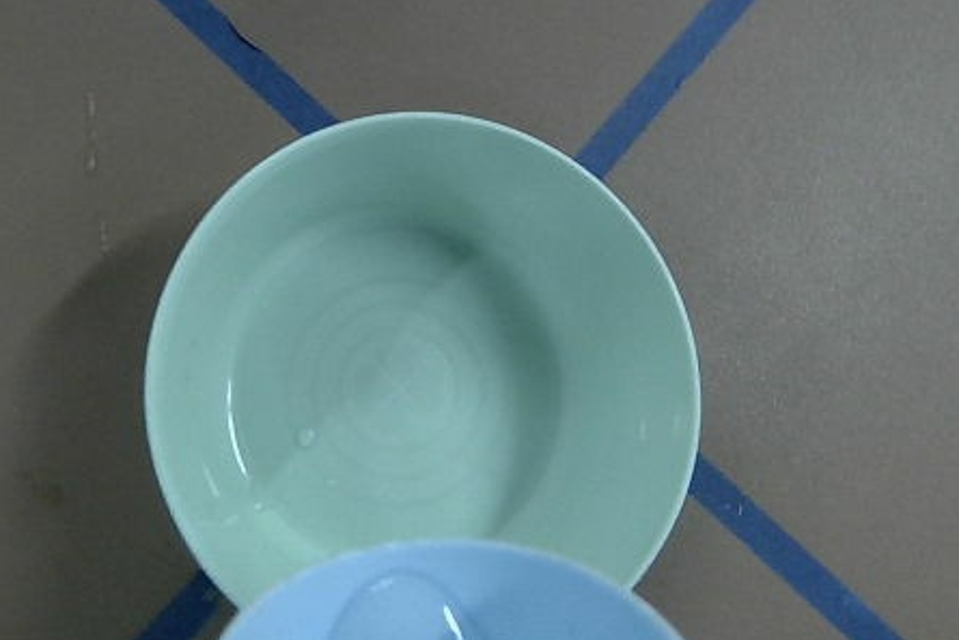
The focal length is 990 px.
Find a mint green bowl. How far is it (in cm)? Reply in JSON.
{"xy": [423, 335], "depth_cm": 25.5}
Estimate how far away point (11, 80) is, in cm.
26.4
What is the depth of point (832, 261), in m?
0.28
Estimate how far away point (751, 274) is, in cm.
27.4
